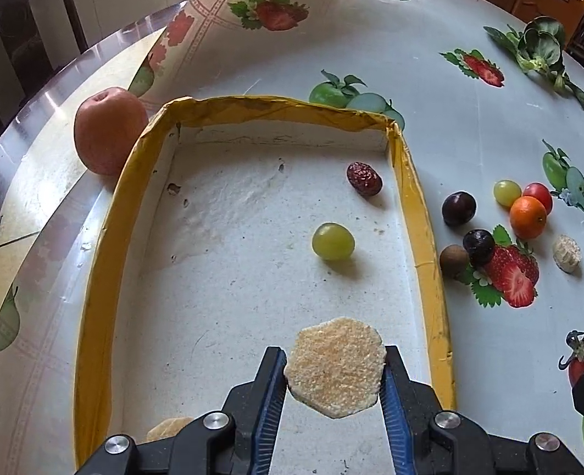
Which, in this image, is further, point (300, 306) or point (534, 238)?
point (534, 238)

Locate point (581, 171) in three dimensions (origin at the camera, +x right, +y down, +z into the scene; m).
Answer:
(0.340, -0.091, 0.289)

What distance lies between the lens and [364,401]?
0.308 ft

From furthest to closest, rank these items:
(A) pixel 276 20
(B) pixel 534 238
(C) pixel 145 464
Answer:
1. (A) pixel 276 20
2. (B) pixel 534 238
3. (C) pixel 145 464

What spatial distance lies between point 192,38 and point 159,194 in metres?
0.198

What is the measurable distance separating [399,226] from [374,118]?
0.294ft

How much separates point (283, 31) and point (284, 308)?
12.18 inches

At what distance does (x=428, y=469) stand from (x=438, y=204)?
232 millimetres

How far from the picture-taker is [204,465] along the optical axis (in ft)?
0.199

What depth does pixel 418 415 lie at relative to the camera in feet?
0.245

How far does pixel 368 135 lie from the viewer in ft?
0.873

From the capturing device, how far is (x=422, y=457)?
62 millimetres

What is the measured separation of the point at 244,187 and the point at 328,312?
11.4 centimetres

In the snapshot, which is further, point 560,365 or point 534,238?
point 534,238

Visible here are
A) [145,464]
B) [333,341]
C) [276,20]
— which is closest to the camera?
[145,464]

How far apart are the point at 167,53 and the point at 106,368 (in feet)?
0.987

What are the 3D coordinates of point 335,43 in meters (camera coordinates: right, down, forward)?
(0.042, -0.217, 0.330)

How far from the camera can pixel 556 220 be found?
0.847 feet

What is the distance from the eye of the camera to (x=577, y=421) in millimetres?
153

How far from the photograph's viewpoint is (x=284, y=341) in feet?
0.635

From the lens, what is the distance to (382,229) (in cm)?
23.6

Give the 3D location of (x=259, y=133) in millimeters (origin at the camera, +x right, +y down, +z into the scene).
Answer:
(-28, -85, 269)
